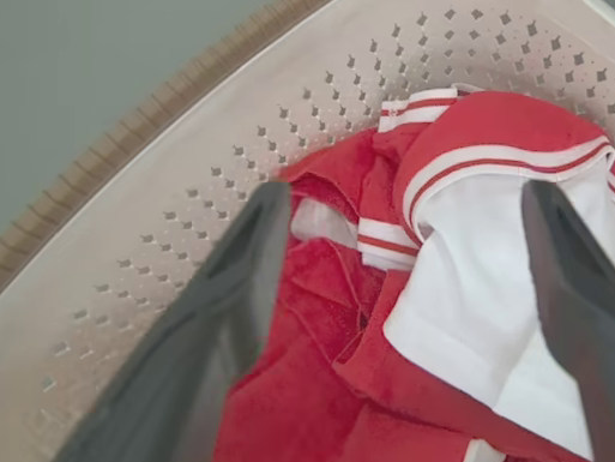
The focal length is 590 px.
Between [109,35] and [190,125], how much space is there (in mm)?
208

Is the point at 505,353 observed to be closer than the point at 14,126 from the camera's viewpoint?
Yes

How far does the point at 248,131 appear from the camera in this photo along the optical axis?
264mm

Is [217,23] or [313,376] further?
[217,23]

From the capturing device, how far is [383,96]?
1.003 ft

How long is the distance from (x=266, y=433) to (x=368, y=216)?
0.105 meters

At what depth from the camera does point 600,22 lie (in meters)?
0.228

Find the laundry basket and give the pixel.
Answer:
(380, 23)

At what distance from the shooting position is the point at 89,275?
9.79 inches

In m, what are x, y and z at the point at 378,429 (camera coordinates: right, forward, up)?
(0.030, 0.250, -0.082)

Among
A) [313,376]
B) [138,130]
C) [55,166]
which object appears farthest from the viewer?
[55,166]

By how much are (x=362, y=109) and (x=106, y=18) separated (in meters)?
0.208

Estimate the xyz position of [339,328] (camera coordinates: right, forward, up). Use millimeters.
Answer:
(17, 287, -46)

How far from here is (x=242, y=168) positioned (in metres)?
0.278

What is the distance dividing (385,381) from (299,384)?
0.052 m

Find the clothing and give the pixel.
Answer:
(476,297)

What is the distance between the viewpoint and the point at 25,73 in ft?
1.333

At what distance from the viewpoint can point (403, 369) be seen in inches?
9.31

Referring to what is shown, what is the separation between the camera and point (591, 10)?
0.740 feet
